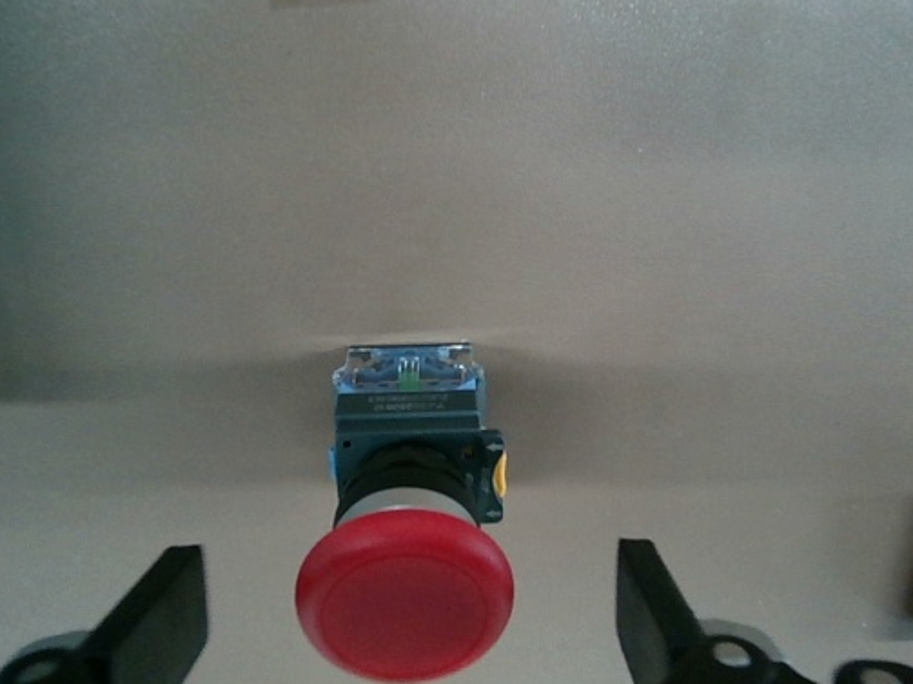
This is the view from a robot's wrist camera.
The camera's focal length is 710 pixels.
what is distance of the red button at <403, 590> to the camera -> It's roughly 5.1 inches from the lens.
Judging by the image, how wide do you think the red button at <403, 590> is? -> The red button at <403, 590>: about 1.6 inches.
